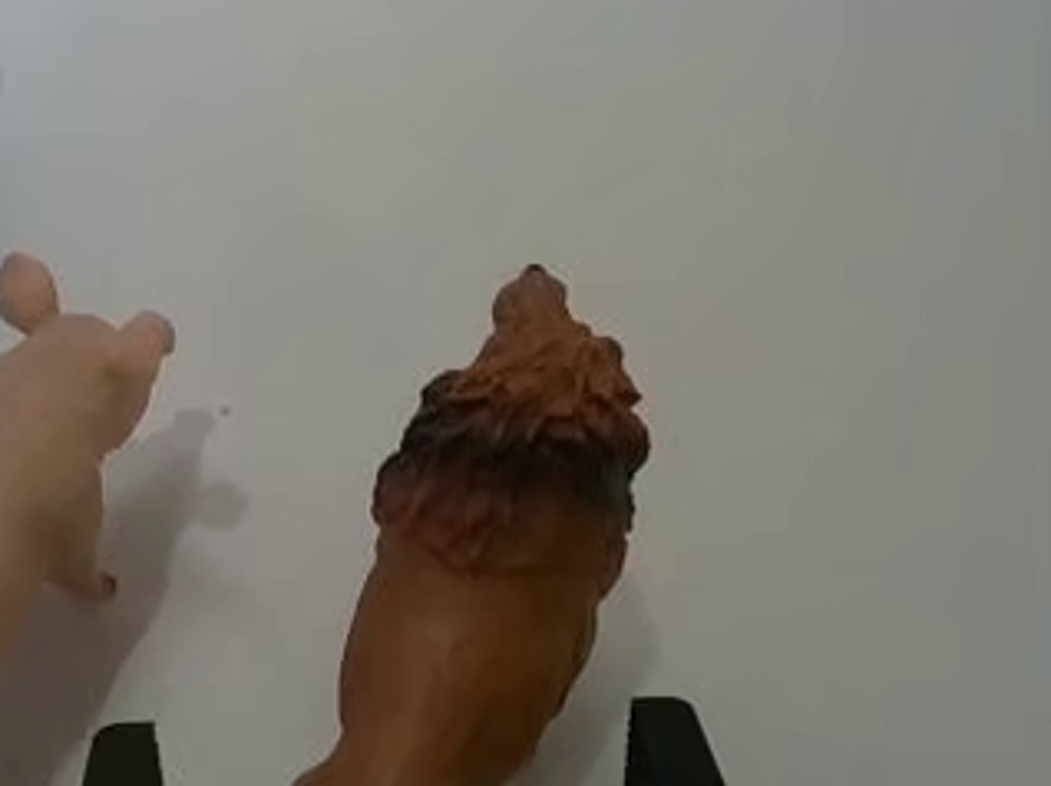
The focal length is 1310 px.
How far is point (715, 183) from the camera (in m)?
0.27
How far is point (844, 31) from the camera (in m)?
0.30
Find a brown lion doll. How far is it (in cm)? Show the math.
Location: (507, 503)
Endpoints: (351, 631), (568, 692)
Span in pixels = √((568 - 351)² + (692 - 631)²) = 225 px
Real span ≈ 2.9 cm
Distance = focal length · real span / span in pixels = 1310 · 2.9 / 225 = 16.9 cm
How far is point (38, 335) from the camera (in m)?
0.19
